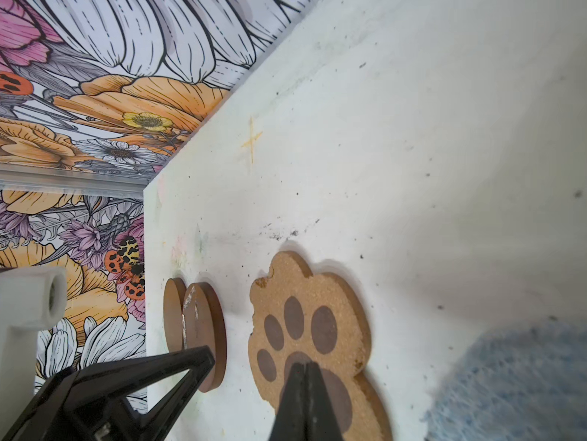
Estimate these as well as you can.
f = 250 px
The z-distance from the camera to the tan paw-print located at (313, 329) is 5.5 inches.
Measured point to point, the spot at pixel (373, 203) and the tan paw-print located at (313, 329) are 2.9 inches apart.
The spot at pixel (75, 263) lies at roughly 23.1 inches from the camera.
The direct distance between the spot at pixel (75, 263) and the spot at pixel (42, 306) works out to 22.3 inches.
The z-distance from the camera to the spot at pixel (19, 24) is 8.1 inches.
